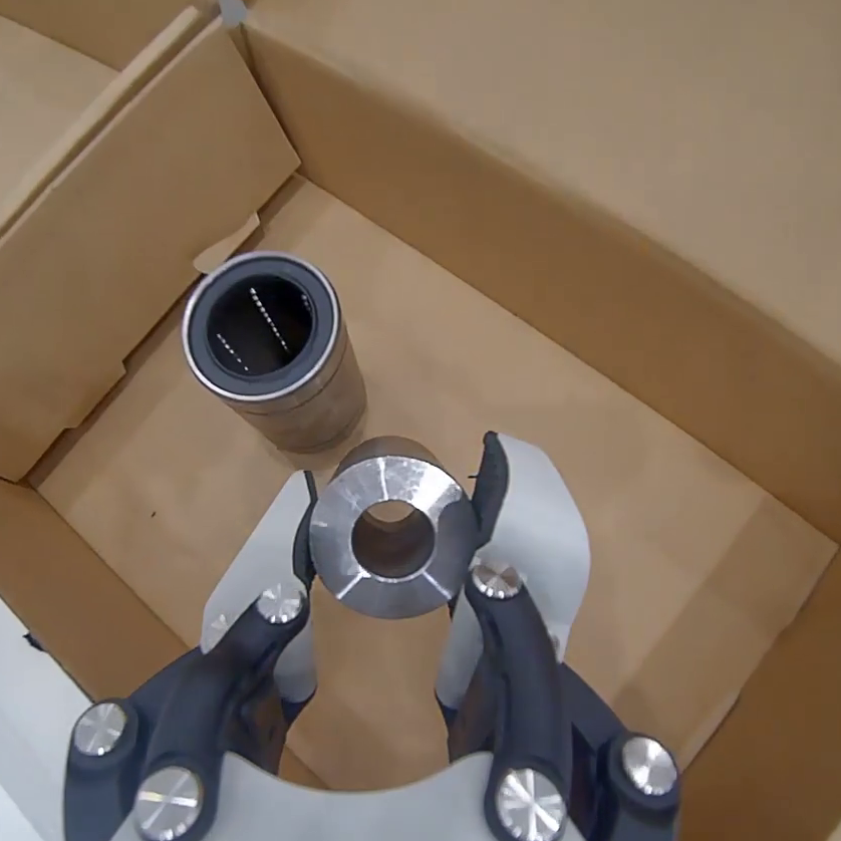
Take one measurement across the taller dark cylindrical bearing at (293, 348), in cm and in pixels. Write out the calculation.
Physical size ≈ 4.7 cm
Endpoints: (198, 378), (345, 332)
Size in pixels = √((345 - 198)² + (378 - 332)²) = 154 px
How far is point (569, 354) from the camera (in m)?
0.197
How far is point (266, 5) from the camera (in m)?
0.162
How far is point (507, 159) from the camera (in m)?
0.144
